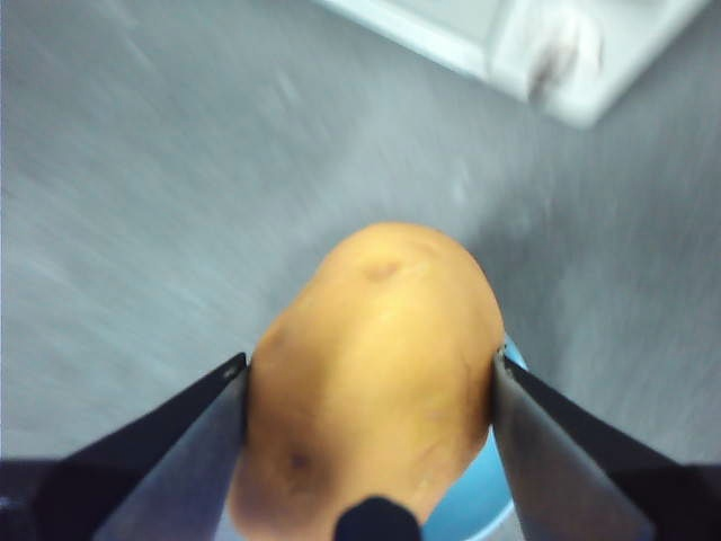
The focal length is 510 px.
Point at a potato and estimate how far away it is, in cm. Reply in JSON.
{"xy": [368, 383], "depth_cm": 10.4}
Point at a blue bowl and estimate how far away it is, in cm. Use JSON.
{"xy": [452, 519], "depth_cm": 24.7}
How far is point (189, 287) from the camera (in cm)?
30.2
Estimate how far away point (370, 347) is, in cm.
10.6
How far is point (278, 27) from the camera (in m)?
0.324
